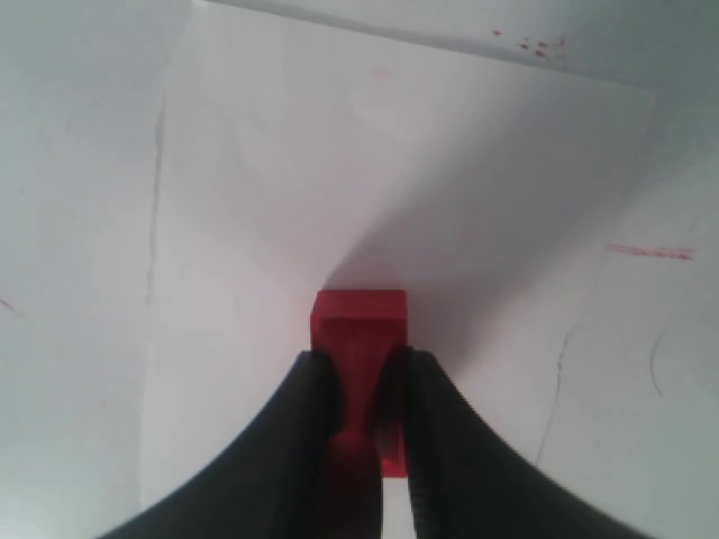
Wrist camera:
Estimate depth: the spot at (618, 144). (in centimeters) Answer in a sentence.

The spot at (618, 144) sits about 12.1 cm away.

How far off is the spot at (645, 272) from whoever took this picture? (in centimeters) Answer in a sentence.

It's 12.8 cm away.

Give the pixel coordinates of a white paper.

(338, 168)

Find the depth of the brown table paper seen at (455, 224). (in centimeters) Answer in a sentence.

No brown table paper in view, so I can't say.

